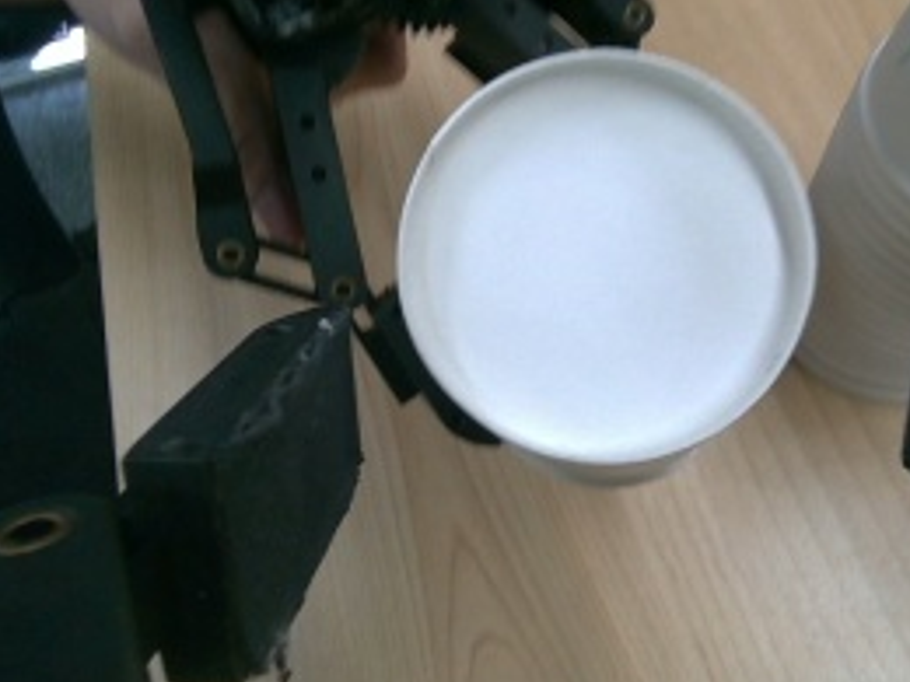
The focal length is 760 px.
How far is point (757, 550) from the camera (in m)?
0.227
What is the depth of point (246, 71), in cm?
15.8
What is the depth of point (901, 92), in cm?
15.9
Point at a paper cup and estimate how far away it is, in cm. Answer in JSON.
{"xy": [607, 246], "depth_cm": 11.7}
